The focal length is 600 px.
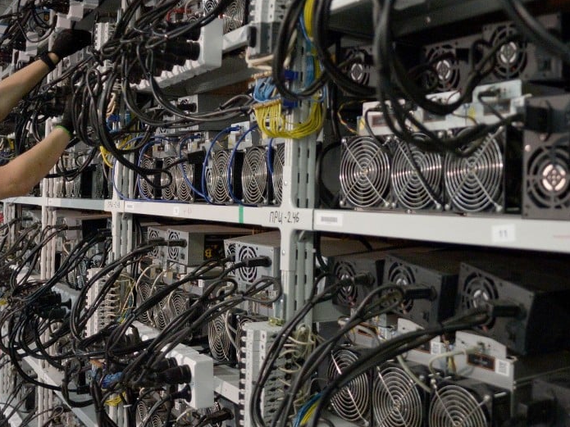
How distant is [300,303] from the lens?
119 centimetres

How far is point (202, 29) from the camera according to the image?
4.34 ft

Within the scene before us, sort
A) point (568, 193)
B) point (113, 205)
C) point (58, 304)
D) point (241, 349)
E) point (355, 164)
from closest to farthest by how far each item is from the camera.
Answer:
point (568, 193) → point (355, 164) → point (241, 349) → point (113, 205) → point (58, 304)

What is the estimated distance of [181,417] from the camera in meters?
1.52

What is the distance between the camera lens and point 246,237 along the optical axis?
151 centimetres

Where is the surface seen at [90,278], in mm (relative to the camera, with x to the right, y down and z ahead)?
(-587, 197, 1838)

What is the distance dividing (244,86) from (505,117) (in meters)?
1.27

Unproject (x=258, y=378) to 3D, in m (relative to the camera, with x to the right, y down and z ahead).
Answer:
(-0.05, 0.30, 1.07)

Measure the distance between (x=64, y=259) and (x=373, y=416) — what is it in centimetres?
188

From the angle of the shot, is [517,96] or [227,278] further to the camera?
[227,278]

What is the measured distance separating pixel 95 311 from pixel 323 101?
113 centimetres

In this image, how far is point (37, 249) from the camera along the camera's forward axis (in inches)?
98.4

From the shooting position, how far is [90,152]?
216 centimetres

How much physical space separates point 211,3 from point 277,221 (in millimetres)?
565

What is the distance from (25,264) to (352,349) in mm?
1925

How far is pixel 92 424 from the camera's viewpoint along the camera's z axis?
2100 millimetres

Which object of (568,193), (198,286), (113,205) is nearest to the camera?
(568,193)

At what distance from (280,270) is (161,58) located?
0.54 meters

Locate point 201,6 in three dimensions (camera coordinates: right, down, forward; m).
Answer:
(-0.20, -0.49, 1.47)

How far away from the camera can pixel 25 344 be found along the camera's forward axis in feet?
7.00

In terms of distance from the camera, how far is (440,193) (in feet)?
2.96

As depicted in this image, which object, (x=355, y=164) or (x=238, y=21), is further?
(x=238, y=21)

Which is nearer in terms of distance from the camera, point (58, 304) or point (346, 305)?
point (346, 305)
